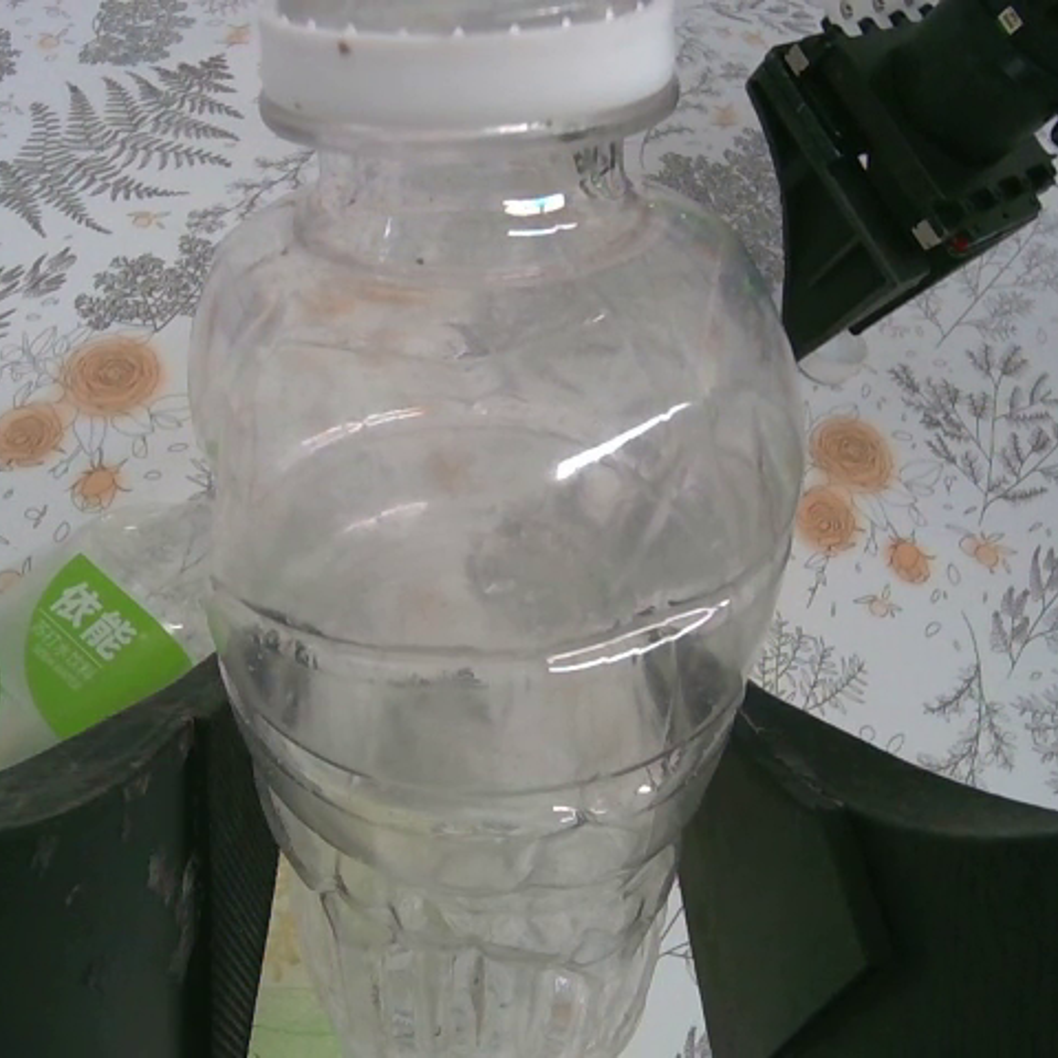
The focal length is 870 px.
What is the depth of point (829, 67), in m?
0.307
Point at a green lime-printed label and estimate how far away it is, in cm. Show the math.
Location: (100, 651)
Endpoints: (38, 706), (138, 606)
Size in the image = sqrt((138 - 38)^2 + (706 - 606)^2) = 141 px
Physical size: about 3.8 cm
Distance from the camera = focal length * physical size / size in the image = 870 * 3.8 / 141 = 23.4 cm
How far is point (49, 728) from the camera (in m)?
0.237
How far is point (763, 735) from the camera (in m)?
0.092
